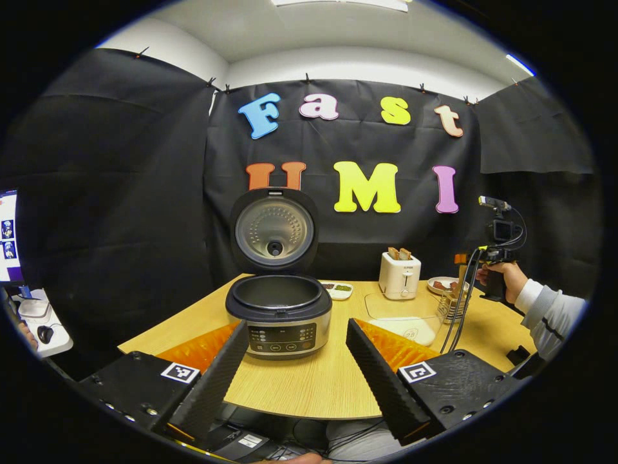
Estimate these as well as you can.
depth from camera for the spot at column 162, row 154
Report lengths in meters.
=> About 0.721 meters.
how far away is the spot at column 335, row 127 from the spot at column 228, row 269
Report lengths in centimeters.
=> About 105.7 centimeters.
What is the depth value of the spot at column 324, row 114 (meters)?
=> About 0.958 meters.
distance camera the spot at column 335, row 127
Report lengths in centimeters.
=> About 96.8 centimeters.
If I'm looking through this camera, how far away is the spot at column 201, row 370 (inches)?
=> About 2.8 inches.
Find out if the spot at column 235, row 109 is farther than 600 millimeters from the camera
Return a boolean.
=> True
